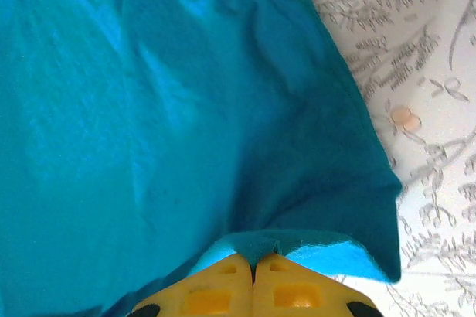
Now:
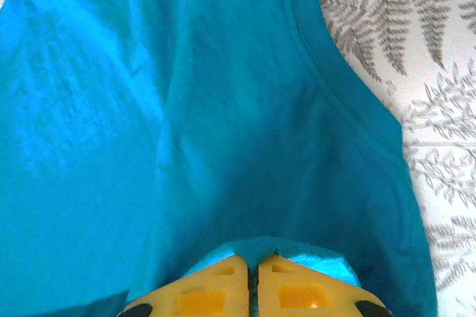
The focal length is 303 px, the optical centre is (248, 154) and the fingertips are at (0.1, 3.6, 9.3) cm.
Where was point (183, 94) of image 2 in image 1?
[133, 7]
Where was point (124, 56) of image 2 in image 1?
out of view
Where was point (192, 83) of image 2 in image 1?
out of view
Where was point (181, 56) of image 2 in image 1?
out of view
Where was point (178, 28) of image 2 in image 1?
out of view
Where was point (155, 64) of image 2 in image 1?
out of view
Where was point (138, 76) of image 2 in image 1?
[100, 7]
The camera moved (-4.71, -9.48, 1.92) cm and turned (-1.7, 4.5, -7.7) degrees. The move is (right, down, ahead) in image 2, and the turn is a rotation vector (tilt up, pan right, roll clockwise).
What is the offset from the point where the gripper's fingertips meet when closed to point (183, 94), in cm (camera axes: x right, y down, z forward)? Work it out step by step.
In image 1: (133, 7)
Lens distortion: small
Corrected for the turn = (133, 7) rotated by (1.7, -4.5, 7.7) degrees = (126, -26)
Disparity in y = -26 - 94 = -120 px
Pixels from centre = -26 - 154 = -180 px
Depth = (focal length * move down - pixels from centre * move ahead) / disparity = (303 * (-9.48) - (-180) * 1.92) / (-120) = (-2872.44 - (-345.6)) / (-120) = -2526.84 / (-120) = 21.1 cm
Right of the camera = (x - centre x) * depth / focal length = (183 - 248) * 21.1 / 303 = -4.5 cm
Down from the camera = (y - centre y) * depth / focal length = (94 - 154) * 21.1 / 303 = -4.2 cm
Offset = (right, down, depth) - fingertips = (-4.5, -4.2, 21.1) - (0.1, 3.6, 9.3) = (-4.6, -7.8, 11.8) cm
Between the fingers? no
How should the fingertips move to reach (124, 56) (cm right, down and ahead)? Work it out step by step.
In image 1: out of view, so can't triangulate
Estimated depth ≈ 23.6 cm
Right of the camera ≈ -9.8 cm
Down from the camera ≈ -7.7 cm
Offset = (right, down, depth) - fingertips = (-9.8, -7.7, 23.6) - (0.1, 3.6, 9.3) = (-9.9, -11.3, 14.3) cm
Between the fingers? no
